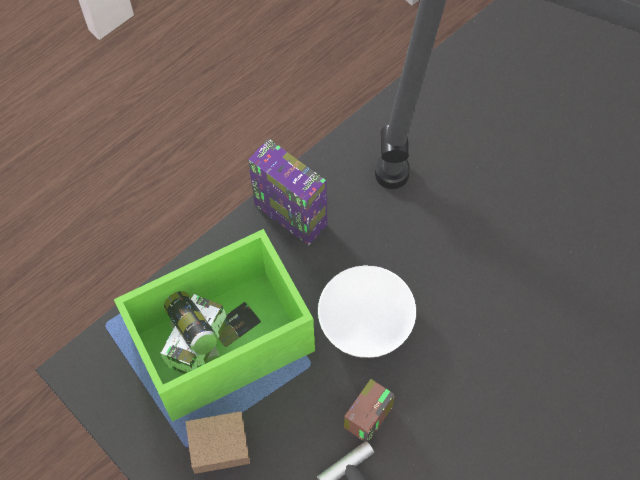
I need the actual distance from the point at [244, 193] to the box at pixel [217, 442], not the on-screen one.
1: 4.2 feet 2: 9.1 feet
1: 4.2 feet
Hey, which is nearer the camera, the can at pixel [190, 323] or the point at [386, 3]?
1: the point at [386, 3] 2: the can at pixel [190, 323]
2: the can at pixel [190, 323]
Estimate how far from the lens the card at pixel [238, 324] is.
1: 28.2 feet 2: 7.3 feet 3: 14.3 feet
2: 7.3 feet
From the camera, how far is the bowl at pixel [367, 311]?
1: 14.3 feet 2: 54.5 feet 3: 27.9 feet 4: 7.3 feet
4: 7.3 feet
